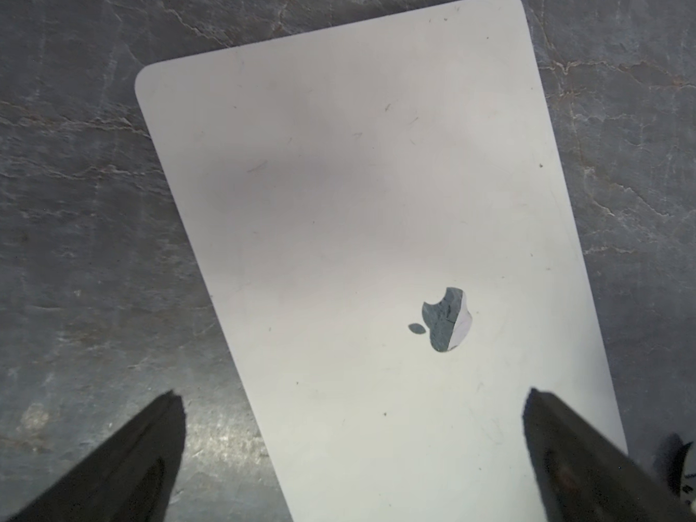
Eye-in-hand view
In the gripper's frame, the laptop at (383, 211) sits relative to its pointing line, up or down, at 0.5 centimetres up.
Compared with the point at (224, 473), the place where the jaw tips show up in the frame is higher.
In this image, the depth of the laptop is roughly 18.9 centimetres.
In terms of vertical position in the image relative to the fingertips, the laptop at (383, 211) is further up.
